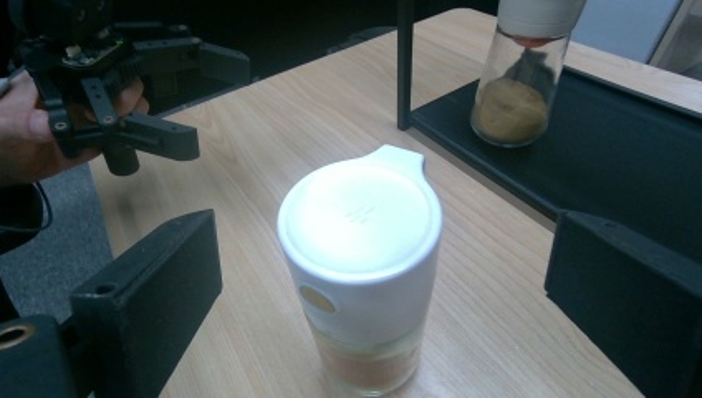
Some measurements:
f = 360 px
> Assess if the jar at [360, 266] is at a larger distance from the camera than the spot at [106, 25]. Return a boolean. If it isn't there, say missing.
False
